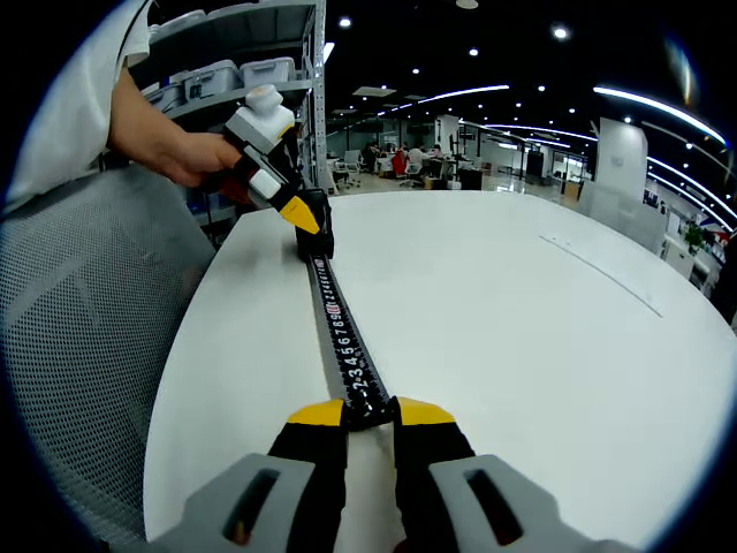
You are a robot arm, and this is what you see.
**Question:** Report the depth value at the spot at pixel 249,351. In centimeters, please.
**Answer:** 17cm

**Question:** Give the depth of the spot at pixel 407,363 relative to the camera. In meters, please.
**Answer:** 0.16m

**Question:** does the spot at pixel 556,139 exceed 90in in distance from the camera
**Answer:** yes

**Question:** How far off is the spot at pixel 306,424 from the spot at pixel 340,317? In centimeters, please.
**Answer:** 11cm

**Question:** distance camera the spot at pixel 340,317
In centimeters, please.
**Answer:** 19cm

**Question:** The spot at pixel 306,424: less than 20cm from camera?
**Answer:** yes

